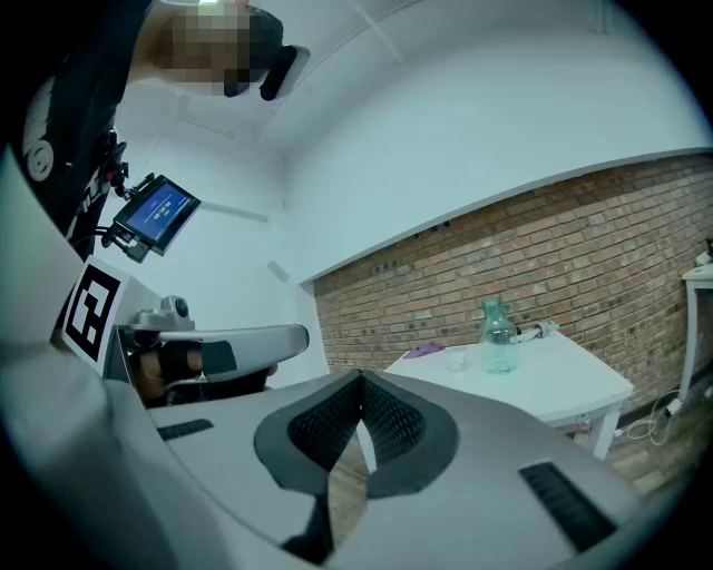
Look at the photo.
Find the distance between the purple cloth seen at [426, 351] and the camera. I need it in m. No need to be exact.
It's about 0.85 m away.

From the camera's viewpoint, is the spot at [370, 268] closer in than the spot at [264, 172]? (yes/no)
yes

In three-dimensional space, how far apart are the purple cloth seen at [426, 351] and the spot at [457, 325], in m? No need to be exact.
About 0.22 m apart.

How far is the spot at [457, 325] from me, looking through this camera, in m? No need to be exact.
About 0.83 m from the camera.

